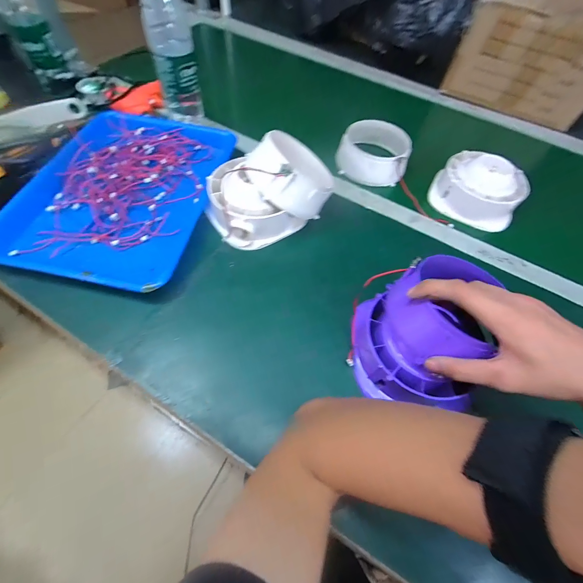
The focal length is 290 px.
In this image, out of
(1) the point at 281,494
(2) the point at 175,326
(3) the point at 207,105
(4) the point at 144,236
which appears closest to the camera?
(1) the point at 281,494

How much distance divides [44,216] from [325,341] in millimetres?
428

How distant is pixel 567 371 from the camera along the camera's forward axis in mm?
212

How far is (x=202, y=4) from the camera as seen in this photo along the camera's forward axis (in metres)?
0.815

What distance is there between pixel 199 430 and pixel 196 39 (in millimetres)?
1102

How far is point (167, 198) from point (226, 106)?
30.91 inches

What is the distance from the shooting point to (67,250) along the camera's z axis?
0.374m

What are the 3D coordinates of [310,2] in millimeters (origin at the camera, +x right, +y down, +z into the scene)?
(49, -733, 734)

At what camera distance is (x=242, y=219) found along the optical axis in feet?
1.251

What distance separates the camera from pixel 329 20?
73.8 centimetres

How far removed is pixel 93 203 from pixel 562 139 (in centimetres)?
93.7

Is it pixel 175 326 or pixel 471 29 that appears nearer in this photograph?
pixel 175 326

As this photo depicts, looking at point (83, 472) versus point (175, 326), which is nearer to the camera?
point (175, 326)

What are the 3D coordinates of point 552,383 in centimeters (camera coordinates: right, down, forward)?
(19.4, 6.8, 21.5)

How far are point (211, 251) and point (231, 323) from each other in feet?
0.350

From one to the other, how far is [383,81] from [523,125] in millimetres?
336

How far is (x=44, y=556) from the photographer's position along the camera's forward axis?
0.883 m

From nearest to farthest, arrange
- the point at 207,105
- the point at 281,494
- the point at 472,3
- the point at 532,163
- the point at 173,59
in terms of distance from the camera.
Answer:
the point at 281,494
the point at 173,59
the point at 472,3
the point at 532,163
the point at 207,105

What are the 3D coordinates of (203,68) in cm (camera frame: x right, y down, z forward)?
(-28.6, -72.0, 93.6)

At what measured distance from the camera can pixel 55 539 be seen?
3.016ft

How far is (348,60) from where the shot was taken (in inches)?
30.47

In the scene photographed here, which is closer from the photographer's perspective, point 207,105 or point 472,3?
point 472,3

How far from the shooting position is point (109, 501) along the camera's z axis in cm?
104.8
